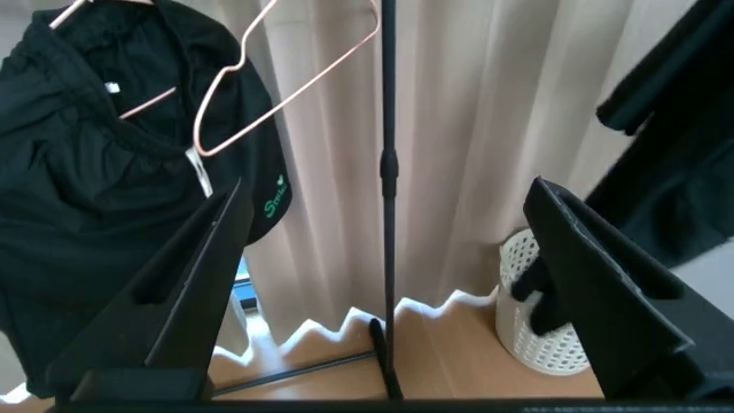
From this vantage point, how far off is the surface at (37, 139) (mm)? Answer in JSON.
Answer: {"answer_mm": 382}
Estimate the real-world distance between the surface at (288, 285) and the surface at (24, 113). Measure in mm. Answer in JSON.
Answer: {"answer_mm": 852}
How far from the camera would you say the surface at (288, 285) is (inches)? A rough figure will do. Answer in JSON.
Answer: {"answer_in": 45}
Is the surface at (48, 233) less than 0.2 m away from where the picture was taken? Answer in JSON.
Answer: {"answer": false}
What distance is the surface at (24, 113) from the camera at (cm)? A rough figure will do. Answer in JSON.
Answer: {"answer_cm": 37}
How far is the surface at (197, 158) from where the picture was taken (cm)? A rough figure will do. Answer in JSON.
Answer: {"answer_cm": 54}
